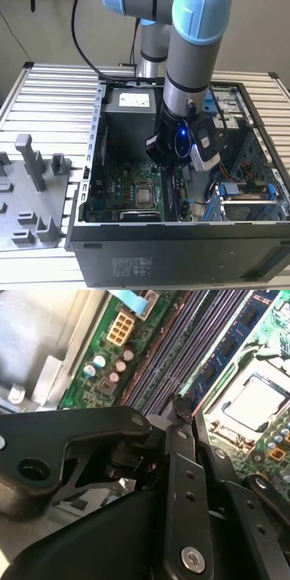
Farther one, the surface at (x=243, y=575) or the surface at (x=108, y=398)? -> surface at (x=108, y=398)
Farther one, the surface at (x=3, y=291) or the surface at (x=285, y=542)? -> surface at (x=3, y=291)
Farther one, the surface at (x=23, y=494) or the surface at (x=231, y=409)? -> surface at (x=231, y=409)
